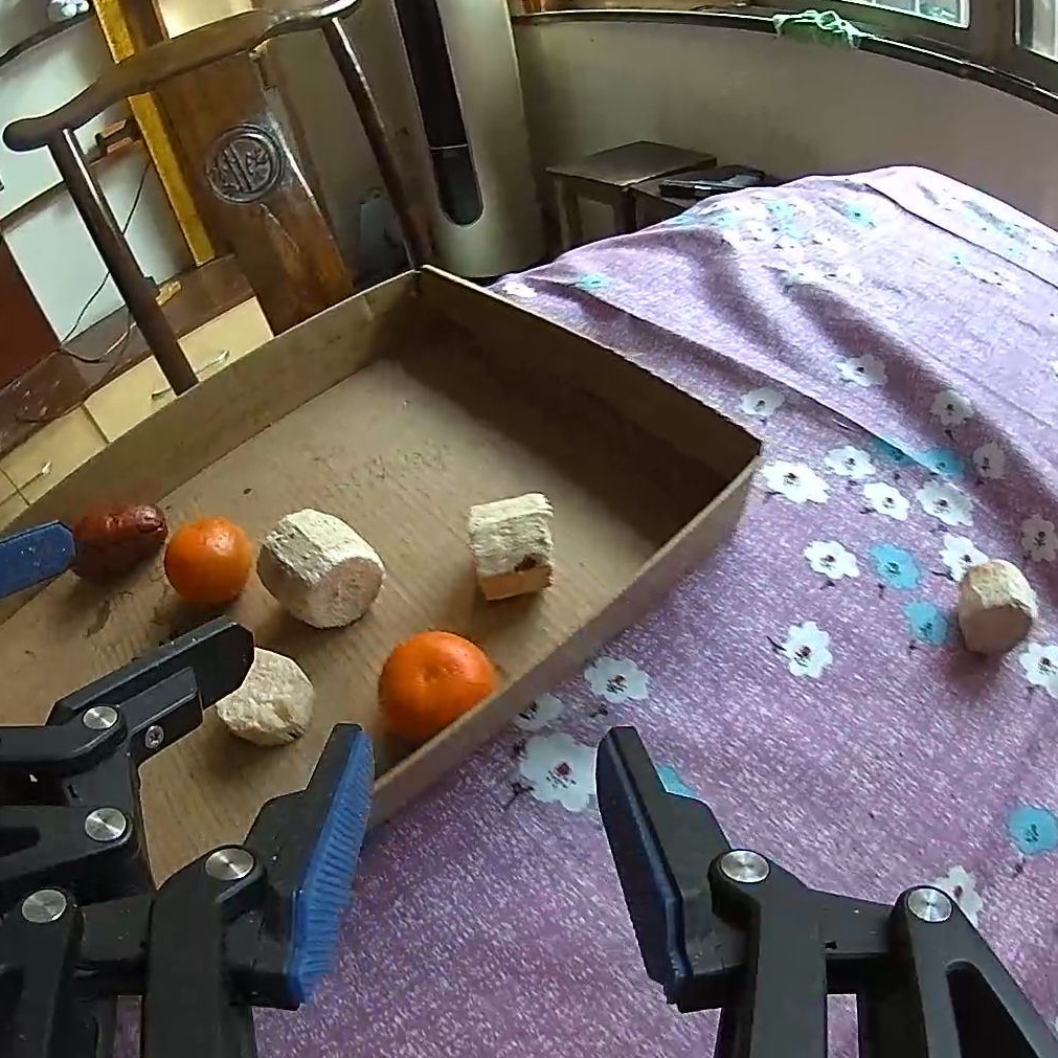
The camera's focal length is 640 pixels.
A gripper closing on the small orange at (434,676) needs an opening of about 3.2 centimetres.
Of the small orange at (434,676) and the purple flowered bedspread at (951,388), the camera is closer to the small orange.
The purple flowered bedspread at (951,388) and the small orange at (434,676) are 26.6 centimetres apart.
